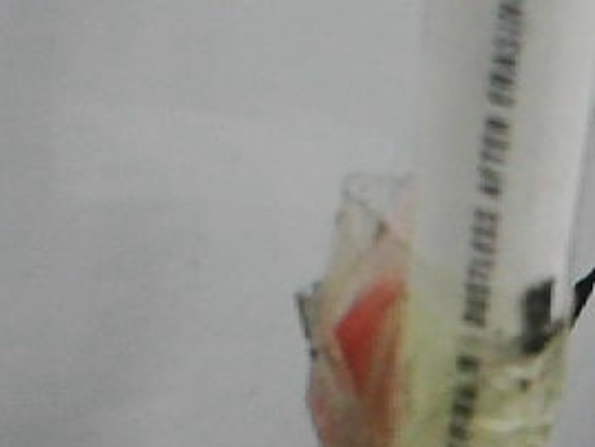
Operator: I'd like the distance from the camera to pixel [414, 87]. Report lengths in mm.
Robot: 167 millimeters.
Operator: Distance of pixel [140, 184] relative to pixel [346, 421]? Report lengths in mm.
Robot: 59 millimeters.
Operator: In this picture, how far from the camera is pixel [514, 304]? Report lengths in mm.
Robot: 89 millimeters.
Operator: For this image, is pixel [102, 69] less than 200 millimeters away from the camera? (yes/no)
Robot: Yes.
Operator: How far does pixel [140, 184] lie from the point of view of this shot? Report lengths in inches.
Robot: 6.1 inches.
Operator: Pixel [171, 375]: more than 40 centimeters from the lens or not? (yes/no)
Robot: No.
